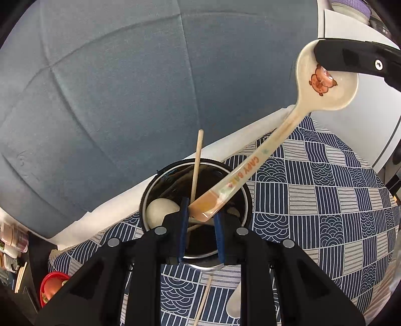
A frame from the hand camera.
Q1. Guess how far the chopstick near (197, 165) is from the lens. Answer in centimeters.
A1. 15.5 centimeters.

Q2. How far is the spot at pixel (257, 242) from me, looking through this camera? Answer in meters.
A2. 0.068 meters.

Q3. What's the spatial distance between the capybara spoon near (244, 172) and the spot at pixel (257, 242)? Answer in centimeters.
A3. 5.2 centimeters.

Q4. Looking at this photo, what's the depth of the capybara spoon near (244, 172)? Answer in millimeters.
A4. 107 millimeters.

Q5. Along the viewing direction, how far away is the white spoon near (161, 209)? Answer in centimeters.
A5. 14.4 centimeters.

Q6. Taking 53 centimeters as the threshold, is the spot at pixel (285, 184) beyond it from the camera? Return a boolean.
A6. False

